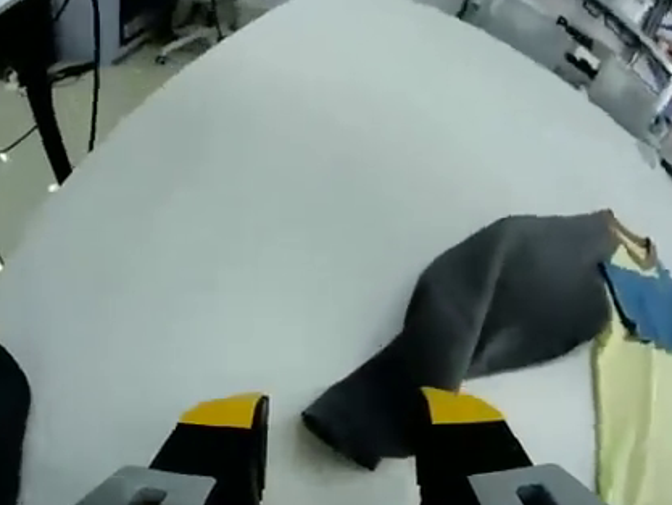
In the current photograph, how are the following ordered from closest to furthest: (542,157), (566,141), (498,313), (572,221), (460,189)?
1. (498,313)
2. (460,189)
3. (572,221)
4. (542,157)
5. (566,141)

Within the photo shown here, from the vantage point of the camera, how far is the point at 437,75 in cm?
41.7

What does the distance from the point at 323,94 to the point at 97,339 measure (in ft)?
0.91

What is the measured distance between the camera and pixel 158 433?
4.93 inches

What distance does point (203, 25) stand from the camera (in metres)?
1.66

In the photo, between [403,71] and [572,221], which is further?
[403,71]

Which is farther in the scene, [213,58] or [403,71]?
[403,71]

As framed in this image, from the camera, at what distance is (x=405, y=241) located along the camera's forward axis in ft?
0.74

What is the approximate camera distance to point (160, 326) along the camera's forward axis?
0.499 ft

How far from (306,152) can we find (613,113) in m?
2.43

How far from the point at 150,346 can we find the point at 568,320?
284mm

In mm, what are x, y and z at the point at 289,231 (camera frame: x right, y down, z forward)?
(-28, -13, 204)

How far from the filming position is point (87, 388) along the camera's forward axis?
0.404 feet

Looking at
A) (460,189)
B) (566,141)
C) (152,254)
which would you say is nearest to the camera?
(152,254)

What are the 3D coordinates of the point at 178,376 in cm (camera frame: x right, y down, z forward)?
(-7.5, 5.9, 14.2)

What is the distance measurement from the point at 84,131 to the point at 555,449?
1.74m

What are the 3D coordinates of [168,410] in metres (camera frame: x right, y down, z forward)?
(-0.077, 0.073, 0.132)

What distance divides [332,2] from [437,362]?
63.7 centimetres

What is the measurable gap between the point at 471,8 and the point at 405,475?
240.9 cm

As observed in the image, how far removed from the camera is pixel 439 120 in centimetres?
33.6

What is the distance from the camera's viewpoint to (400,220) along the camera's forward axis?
235 mm

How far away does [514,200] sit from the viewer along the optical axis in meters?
0.29

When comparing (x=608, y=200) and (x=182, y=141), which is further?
(x=608, y=200)
